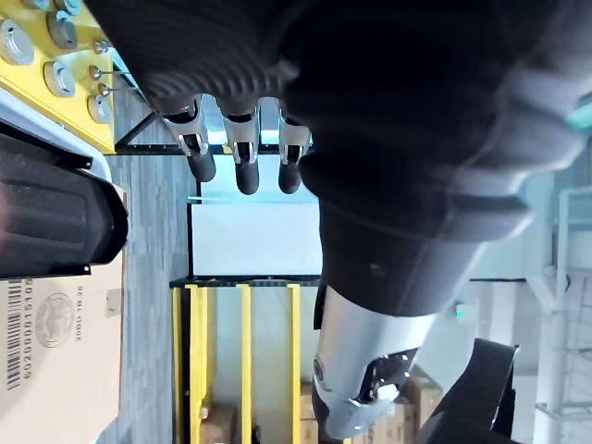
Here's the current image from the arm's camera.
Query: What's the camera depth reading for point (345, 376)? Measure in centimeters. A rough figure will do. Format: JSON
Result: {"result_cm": 11}
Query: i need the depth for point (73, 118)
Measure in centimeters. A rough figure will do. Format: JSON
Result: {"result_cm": 79}
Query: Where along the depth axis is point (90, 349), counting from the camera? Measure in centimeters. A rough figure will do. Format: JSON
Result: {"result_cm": 38}
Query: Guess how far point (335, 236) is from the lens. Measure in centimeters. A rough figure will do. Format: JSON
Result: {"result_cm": 8}
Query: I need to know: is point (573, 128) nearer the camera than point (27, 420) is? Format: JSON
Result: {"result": true}
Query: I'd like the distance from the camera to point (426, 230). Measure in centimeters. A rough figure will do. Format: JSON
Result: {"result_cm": 7}
